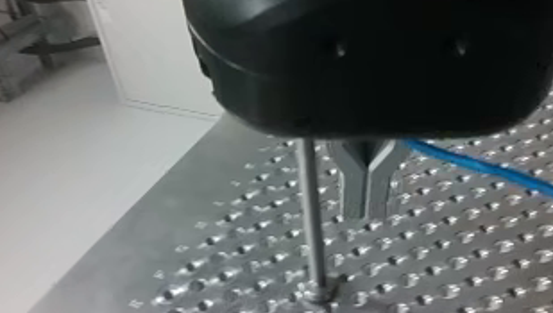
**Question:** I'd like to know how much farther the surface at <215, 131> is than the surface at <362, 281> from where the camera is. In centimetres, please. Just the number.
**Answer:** 12.8

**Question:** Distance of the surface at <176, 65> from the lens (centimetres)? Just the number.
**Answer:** 158.6

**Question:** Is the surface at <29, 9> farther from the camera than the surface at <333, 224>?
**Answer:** yes

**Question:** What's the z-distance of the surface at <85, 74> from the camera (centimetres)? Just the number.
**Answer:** 198.6

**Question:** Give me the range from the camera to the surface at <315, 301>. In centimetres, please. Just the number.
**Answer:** 26.5

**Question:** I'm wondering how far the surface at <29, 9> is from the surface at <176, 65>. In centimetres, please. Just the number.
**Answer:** 69.9

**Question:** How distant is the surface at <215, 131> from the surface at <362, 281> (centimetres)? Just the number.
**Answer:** 17.6

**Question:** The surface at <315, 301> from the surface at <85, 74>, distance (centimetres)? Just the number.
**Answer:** 188.7

